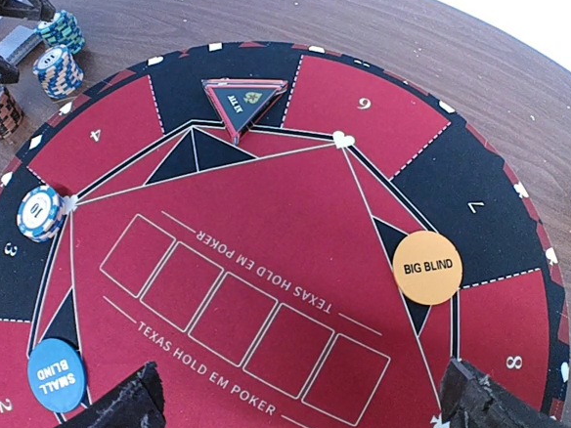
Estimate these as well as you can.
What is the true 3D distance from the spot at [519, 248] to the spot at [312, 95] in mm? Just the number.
200
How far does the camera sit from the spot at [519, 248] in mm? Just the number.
202
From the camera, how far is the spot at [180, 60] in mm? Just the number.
271
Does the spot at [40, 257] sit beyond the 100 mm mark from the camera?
Yes.
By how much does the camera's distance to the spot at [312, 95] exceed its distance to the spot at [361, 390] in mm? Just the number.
87
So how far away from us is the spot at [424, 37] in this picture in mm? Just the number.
302
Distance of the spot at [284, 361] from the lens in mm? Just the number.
174
